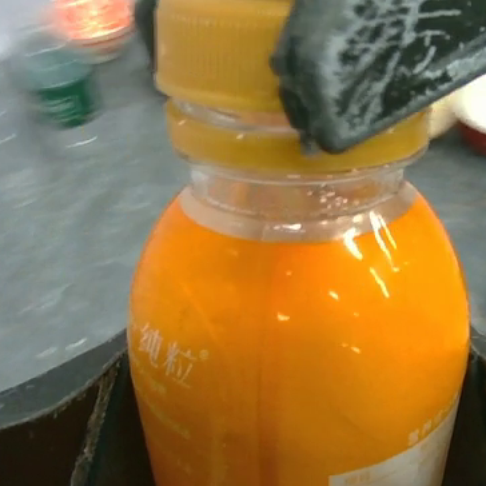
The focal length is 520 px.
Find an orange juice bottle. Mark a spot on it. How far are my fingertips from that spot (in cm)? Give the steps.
Where the fingertips would meet: at (302, 307), depth ≈ 14.9 cm
Orange juice bottle: at (298, 323), depth ≈ 7.1 cm
Forward = object depth - fingertip depth = 7.1 - 14.9 = -7.8 cm
Right of the fingertips ≈ 0.0 cm
Down from the fingertips ≈ -0.7 cm
Straight-line distance = √(forward² + right² + down²) = √((-7.8)² + 0.0² + (-0.7)²) = 7.8 cm
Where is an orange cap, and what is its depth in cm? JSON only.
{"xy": [215, 30], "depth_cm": 6.4}
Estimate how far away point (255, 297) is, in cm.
7.2
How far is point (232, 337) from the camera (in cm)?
7.2
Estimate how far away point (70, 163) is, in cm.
60.3
